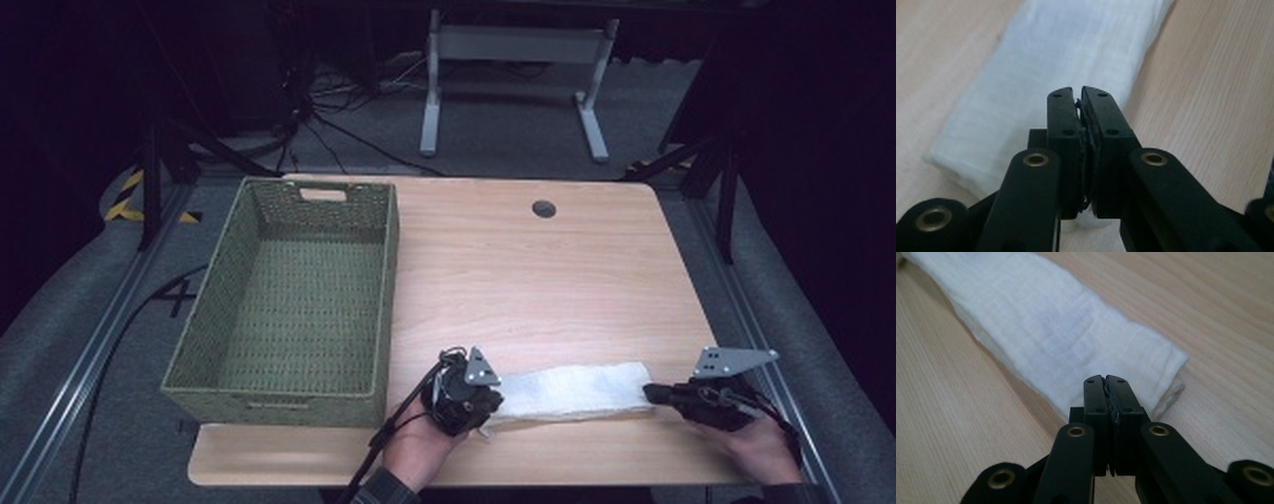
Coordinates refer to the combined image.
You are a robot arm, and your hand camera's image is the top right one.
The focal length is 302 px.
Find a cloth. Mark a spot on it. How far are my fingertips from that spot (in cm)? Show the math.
Where the fingertips would meet: at (1082, 122), depth ≈ 11.2 cm
Cloth: at (1066, 64), depth ≈ 16.4 cm
Forward = object depth - fingertip depth = 16.4 - 11.2 = 5.2 cm
Right of the fingertips ≈ -0.4 cm
Down from the fingertips ≈ -3.1 cm
Distance = √(forward² + right² + down²) = √(5.2² + (-0.4)² + (-3.1)²) = 6.1 cm
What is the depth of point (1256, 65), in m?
0.181
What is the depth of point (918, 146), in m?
0.139
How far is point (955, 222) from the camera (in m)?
0.059
